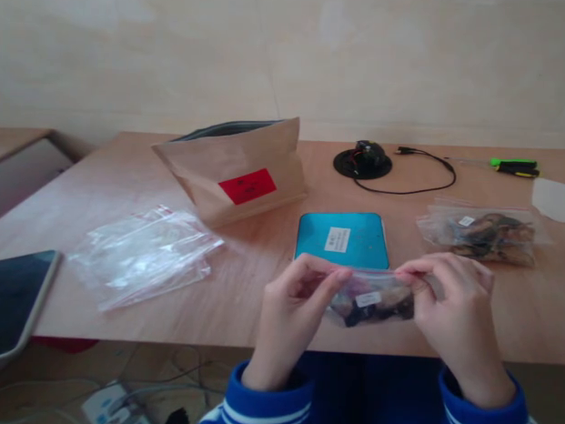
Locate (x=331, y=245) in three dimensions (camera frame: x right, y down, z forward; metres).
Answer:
(0.072, 0.062, 0.429)

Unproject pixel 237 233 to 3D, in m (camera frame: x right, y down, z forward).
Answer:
(-0.066, 0.042, 0.513)

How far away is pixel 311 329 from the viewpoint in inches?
10.62

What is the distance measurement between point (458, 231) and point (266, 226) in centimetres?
29.9

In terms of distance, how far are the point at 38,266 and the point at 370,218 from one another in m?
0.46

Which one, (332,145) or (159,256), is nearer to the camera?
(159,256)

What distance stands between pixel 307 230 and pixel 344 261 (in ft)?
0.27

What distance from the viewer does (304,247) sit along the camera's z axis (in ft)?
1.43

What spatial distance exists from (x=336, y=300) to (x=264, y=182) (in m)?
0.22

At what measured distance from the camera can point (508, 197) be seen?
46.9 cm

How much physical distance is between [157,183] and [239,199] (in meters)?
0.24

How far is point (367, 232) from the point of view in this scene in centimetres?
43.5

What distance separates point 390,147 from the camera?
60.3cm

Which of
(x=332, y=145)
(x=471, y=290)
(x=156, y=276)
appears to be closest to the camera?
(x=471, y=290)

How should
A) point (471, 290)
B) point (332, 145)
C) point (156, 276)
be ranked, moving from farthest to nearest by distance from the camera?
point (332, 145)
point (156, 276)
point (471, 290)

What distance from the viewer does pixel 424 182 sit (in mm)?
524

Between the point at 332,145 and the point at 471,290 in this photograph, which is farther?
the point at 332,145

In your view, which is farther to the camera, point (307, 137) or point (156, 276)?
point (307, 137)

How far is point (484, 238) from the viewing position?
0.38m

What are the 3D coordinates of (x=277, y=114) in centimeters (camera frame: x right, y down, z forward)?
(-1.2, -28.1, 60.7)

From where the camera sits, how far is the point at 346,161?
1.916 ft

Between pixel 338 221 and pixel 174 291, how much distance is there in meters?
0.25

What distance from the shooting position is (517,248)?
1.231 ft
